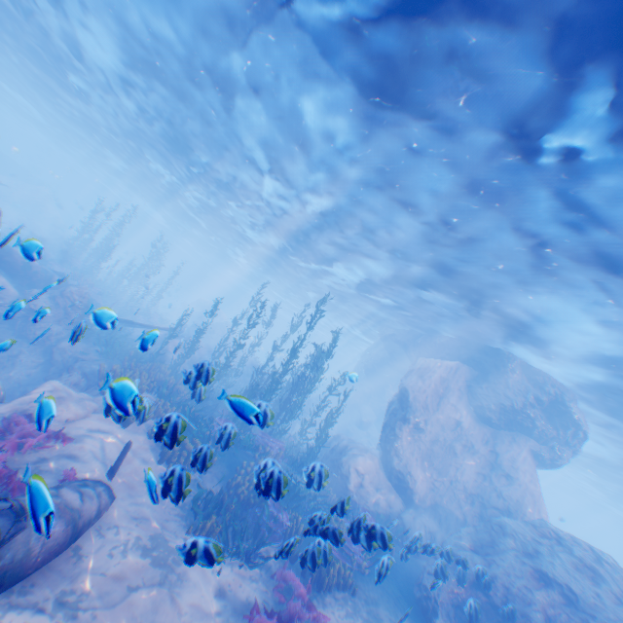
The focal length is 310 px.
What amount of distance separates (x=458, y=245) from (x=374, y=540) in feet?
36.0

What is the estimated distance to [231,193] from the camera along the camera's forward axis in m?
23.1

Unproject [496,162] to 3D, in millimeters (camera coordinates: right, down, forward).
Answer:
(5130, -4134, 8617)

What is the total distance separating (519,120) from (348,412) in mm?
31095

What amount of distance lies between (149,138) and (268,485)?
2654 centimetres

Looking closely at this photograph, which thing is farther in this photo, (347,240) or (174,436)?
(347,240)

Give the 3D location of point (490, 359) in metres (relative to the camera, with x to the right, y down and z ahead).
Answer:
(11.11, 3.00, 19.38)

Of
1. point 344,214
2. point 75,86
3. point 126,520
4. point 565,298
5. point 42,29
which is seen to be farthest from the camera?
point 75,86

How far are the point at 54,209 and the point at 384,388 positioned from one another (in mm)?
51166

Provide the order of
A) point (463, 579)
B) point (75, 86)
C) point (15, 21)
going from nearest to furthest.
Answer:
1. point (463, 579)
2. point (15, 21)
3. point (75, 86)

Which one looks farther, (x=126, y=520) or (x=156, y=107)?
(x=156, y=107)

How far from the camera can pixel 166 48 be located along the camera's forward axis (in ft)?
41.7

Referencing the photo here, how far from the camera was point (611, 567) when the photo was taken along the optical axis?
36.3 ft

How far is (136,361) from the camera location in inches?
616

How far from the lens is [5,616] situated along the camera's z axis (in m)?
4.34

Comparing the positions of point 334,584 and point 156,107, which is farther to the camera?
point 156,107

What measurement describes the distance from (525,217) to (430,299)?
9.51 meters

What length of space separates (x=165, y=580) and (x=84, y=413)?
5.46 meters

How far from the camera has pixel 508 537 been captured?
1197cm

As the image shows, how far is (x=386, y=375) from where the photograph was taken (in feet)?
108

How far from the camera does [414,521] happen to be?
13.7 metres

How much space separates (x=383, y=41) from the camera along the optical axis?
7609mm

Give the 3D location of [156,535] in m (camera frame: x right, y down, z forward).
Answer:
(-3.70, 5.34, 7.42)
